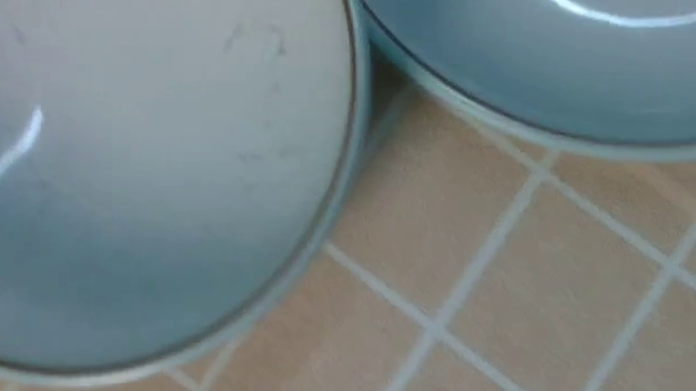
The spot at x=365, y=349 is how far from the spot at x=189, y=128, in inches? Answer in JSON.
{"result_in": 2.8}

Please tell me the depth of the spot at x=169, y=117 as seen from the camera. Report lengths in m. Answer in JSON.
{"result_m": 0.263}

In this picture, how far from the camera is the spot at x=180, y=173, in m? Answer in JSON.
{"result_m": 0.261}

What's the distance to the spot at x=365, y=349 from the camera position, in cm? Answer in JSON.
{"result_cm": 24.9}

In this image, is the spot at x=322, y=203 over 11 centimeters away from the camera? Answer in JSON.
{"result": true}

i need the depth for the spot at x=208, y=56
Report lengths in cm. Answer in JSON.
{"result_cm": 26.2}

